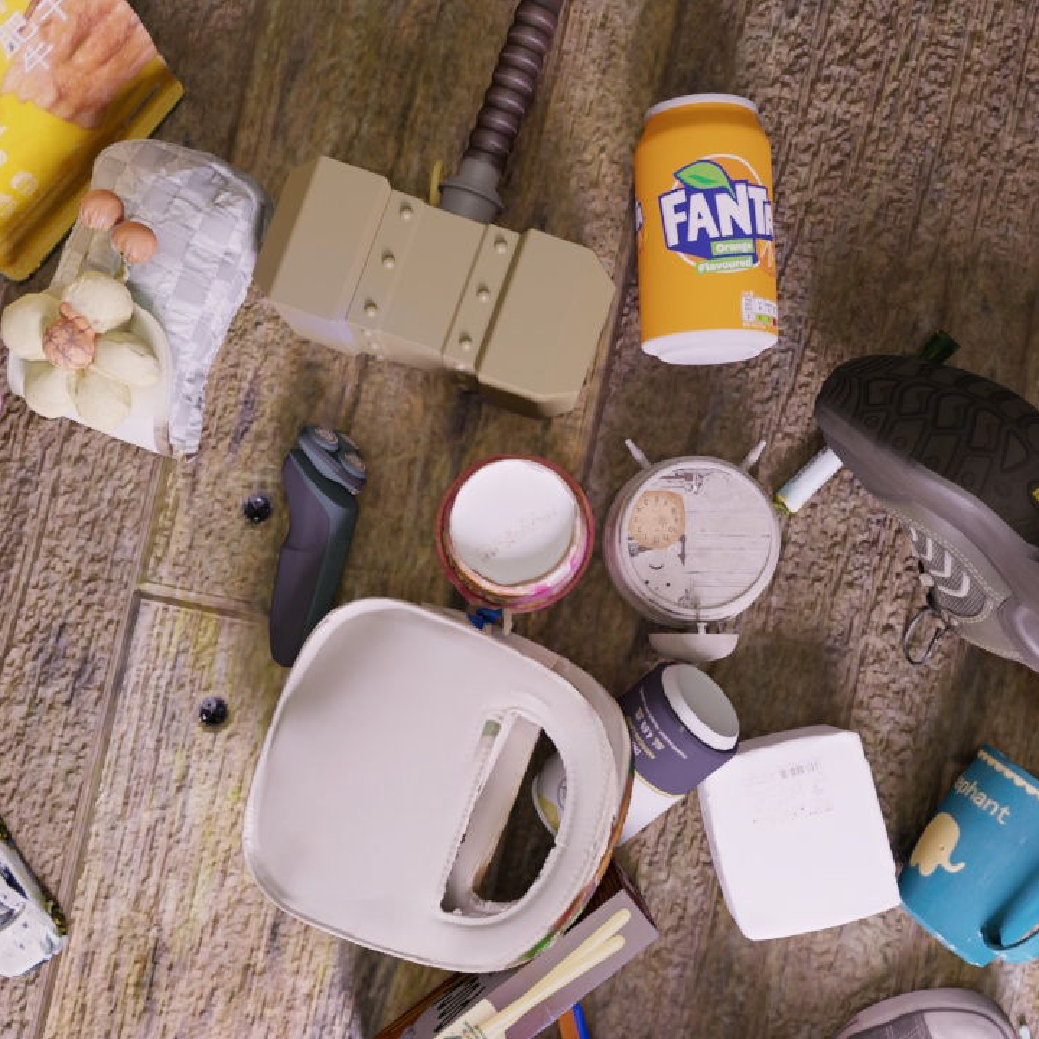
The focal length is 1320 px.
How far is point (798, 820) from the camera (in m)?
0.738
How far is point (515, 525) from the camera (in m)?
0.700
